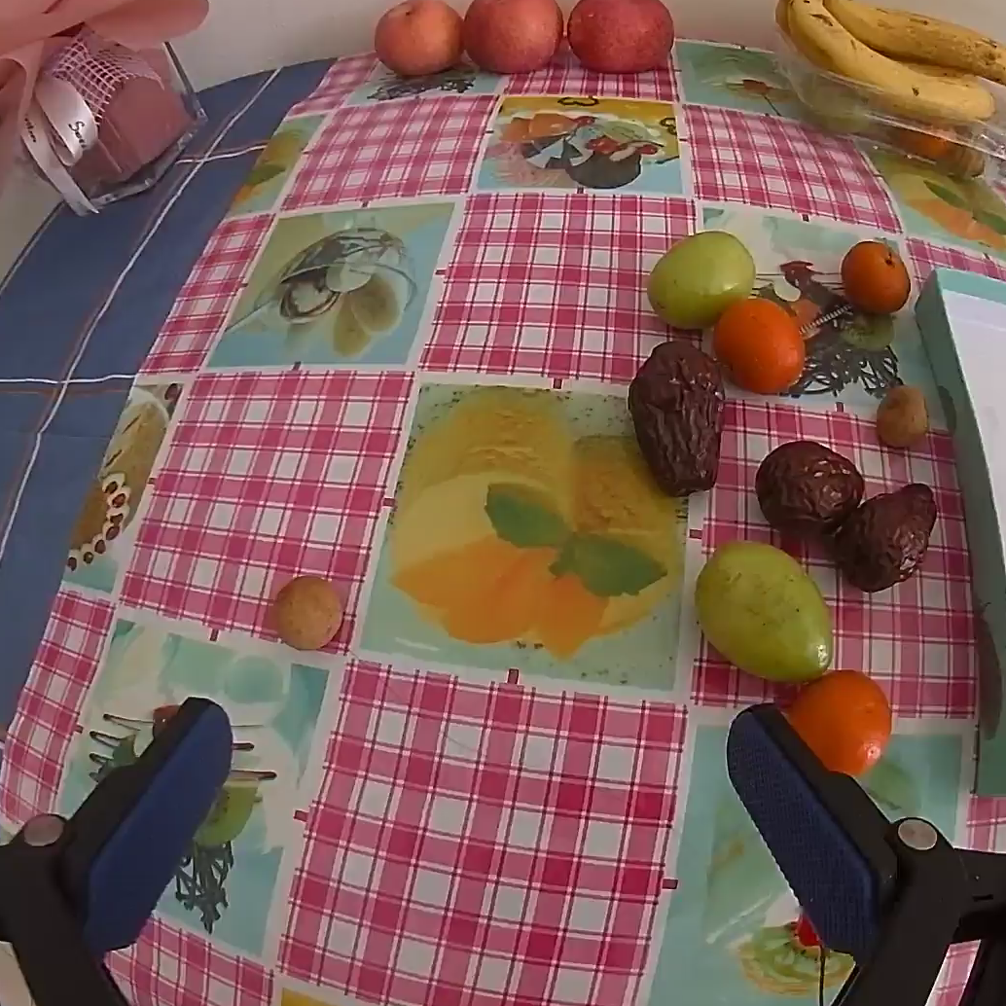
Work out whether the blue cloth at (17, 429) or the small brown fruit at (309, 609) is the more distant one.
The blue cloth.
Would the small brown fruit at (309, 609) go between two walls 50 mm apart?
Yes.
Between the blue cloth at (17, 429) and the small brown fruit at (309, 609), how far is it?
283 mm.
